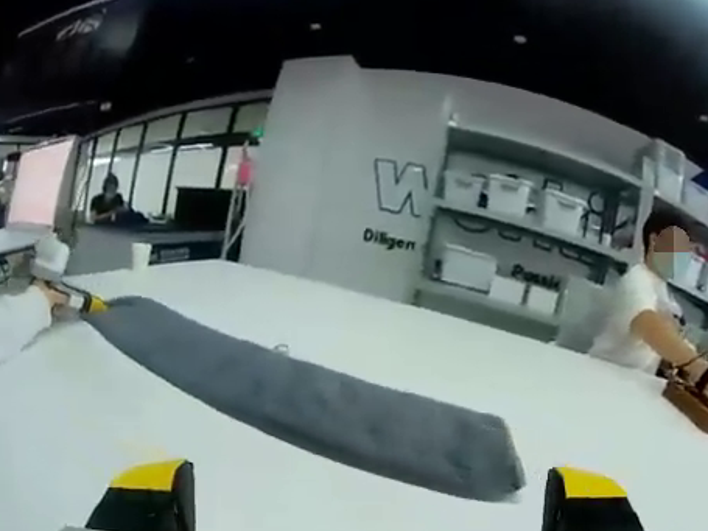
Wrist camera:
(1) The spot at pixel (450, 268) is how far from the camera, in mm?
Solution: 2276 mm.
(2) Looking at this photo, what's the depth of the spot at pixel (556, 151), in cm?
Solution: 180.4 cm.
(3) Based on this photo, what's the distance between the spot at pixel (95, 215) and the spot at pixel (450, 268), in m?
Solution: 3.136 m.
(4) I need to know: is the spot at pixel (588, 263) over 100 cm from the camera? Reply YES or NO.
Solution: YES.
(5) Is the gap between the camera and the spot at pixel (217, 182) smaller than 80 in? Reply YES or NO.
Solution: NO.
